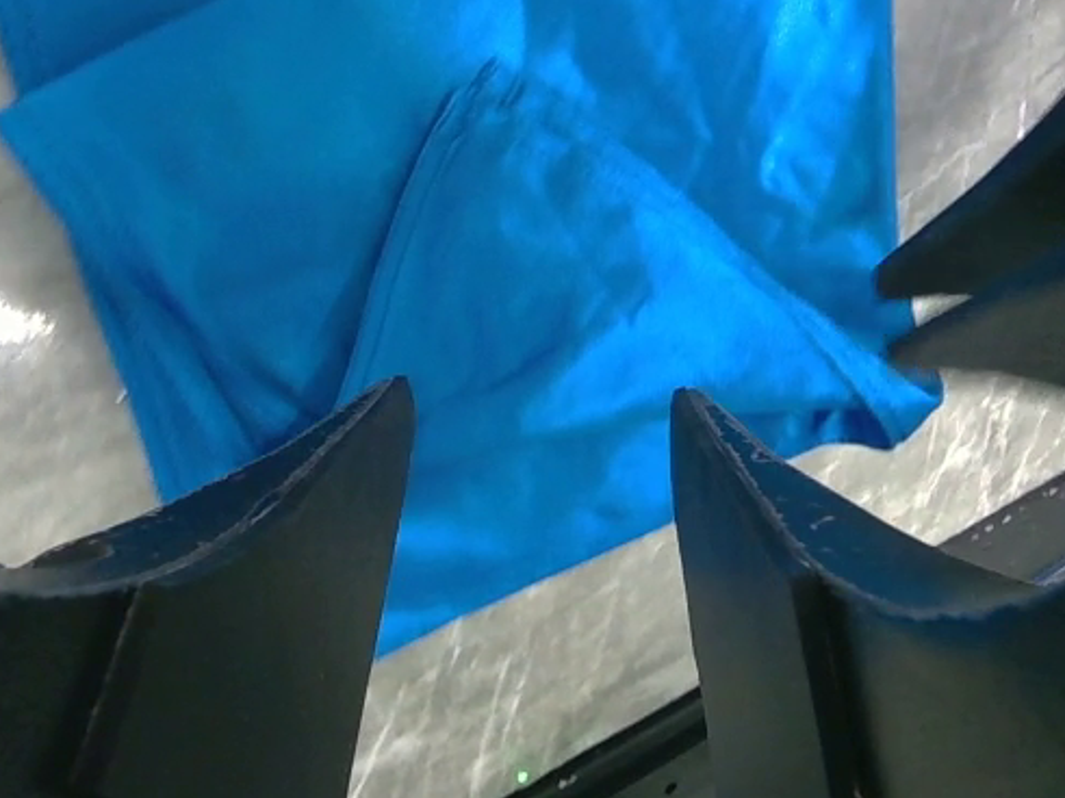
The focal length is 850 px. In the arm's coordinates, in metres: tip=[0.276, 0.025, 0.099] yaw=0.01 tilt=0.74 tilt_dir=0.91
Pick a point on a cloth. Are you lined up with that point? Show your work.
Cloth: pixel (645, 211)
Going straight down, the gripper lands at: (385, 278)
Gap right in the image ≈ 0.081 m
Gap up in the image ≈ 0.010 m
Image right, in the arm's axes = (cos(yaw), sin(yaw)) = (cos(0.01), sin(0.01)) = (1.000, 0.010)
Image up, in the arm's axes = (-sin(yaw), cos(yaw)) = (-0.010, 1.000)
Move = gap right × image right + gap up × image up = 0.081 × (1.000, 0.010) + 0.010 × (-0.010, 1.000) = (0.081, 0.011) m
Goal = tip + move = (0.276, 0.025) + (0.081, 0.011) = (0.357, 0.036) m
Length of the move = √(0.081² + 0.011²) = 0.082 m
Lined up (within 0.02 m)? 0.082 ≥ 0.02, so no
